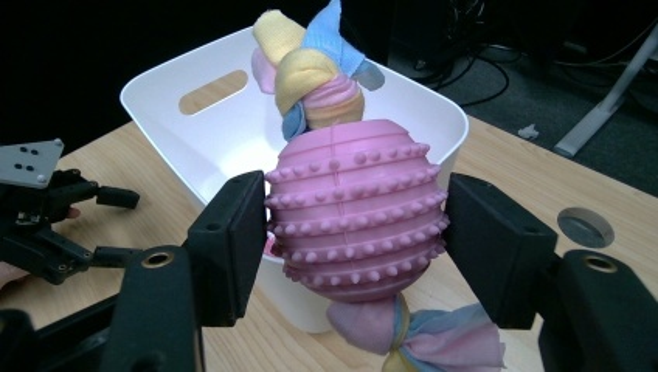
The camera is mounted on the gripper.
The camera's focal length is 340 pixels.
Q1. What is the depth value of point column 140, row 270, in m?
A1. Looks like 0.061 m.

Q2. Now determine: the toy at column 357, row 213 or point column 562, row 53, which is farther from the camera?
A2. The farther one is point column 562, row 53.

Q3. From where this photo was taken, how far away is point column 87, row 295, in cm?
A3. I'd estimate 32.9 cm.

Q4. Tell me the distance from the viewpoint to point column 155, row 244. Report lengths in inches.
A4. Roughly 14.3 in.

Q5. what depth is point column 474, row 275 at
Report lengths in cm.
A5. 8.5 cm or so.

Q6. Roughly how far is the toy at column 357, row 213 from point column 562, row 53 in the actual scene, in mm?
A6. ~1994 mm

